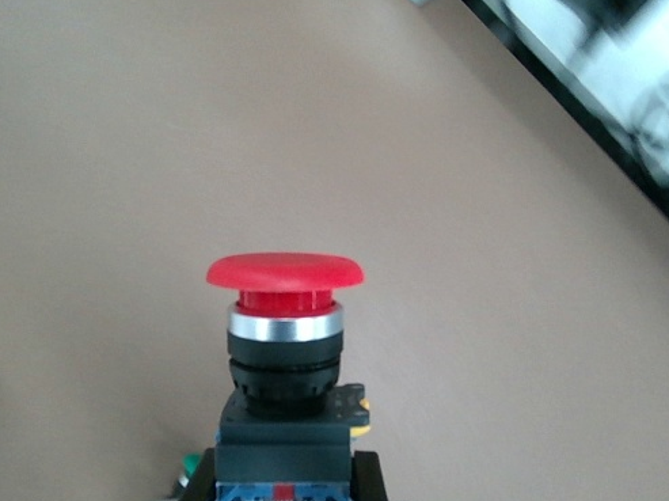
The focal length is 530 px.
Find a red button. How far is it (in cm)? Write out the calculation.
Position in the image: (285, 285)
Edge pixels: (213, 285), (357, 285)
Apparent size = 357 - 213 = 144 px
Physical size ≈ 3.7 cm
Depth = focal length · physical size / apparent size = 530 · 3.7 / 144 = 13.6 cm
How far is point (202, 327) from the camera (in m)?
0.414
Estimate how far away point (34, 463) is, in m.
0.394
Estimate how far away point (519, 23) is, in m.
0.456
